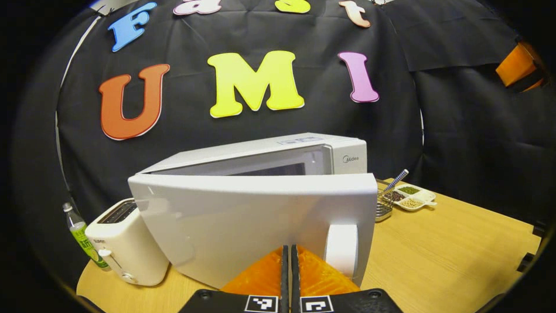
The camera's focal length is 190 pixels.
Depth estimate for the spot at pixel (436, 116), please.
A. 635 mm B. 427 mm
A. 635 mm
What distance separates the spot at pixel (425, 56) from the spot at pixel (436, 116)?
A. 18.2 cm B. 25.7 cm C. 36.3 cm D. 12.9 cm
C. 36.3 cm
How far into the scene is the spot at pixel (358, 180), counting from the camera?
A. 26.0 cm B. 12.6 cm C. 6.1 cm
B. 12.6 cm
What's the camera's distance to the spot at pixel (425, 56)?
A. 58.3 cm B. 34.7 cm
A. 58.3 cm
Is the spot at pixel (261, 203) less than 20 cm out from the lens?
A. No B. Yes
B. Yes
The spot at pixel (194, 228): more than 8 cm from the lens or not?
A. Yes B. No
A. Yes
